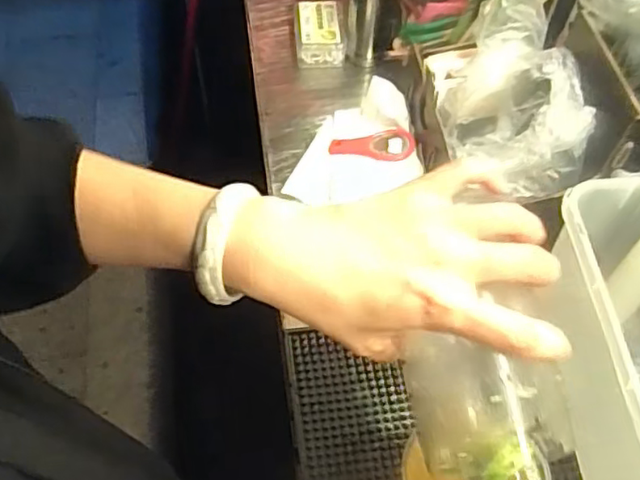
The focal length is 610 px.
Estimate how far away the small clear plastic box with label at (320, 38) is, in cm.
75.6
